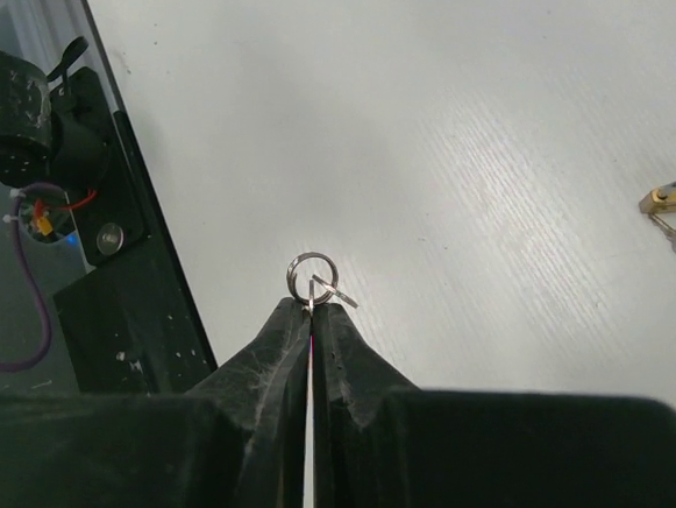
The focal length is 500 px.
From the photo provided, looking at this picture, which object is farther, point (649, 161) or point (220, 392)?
point (649, 161)

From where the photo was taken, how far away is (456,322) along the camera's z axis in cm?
35.7

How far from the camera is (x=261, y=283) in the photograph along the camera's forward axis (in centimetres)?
40.9

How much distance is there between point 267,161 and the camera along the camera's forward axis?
1.387 feet

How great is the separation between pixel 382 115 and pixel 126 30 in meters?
0.293

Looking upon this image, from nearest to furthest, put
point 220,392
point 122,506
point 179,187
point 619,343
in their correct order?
point 122,506 < point 220,392 < point 619,343 < point 179,187

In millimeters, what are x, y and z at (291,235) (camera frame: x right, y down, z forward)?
(-38, -15, 406)

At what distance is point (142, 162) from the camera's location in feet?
1.535

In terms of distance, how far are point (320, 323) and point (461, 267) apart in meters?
0.260

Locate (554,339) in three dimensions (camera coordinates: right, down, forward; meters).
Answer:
(0.143, 0.056, 0.336)

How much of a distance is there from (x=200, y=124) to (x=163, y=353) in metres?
0.206

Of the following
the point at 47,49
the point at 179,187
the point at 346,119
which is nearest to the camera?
the point at 346,119

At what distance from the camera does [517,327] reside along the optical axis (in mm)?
344

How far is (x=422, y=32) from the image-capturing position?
0.394m

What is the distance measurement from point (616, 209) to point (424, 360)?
16.3cm

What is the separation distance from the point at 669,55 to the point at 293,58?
0.276 metres

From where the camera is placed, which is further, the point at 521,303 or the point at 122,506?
the point at 521,303

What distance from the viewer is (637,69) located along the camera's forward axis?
341mm

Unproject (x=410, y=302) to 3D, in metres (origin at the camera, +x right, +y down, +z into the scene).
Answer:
(0.052, 0.035, 0.369)

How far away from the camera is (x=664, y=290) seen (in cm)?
32.0

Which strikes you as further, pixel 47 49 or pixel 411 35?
pixel 47 49

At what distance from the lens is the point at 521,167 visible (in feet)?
1.169

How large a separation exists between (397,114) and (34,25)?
1.420 ft
